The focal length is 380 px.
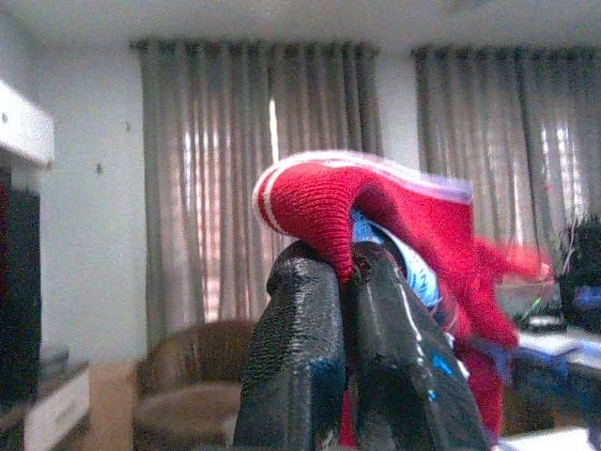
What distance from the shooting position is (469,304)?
0.150 m

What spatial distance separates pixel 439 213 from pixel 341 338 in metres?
0.101

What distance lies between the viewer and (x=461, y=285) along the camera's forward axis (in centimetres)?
14.9

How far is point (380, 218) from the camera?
11.8 cm

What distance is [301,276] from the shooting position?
0.070 metres

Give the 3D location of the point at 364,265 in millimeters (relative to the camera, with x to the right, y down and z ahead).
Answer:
(12, 8, 78)

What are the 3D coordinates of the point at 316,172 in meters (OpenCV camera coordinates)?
(0.003, -0.013, 0.090)

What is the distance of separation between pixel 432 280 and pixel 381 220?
33 mm

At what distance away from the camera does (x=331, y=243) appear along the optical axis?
0.079 meters

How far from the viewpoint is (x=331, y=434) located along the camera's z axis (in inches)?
2.39

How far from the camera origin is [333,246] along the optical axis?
79 mm

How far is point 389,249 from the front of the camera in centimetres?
11.4

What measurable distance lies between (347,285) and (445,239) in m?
0.084

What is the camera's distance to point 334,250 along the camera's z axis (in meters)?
0.079

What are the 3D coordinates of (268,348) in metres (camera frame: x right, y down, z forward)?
(-0.006, 0.020, 0.062)

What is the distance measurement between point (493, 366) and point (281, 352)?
0.129 meters
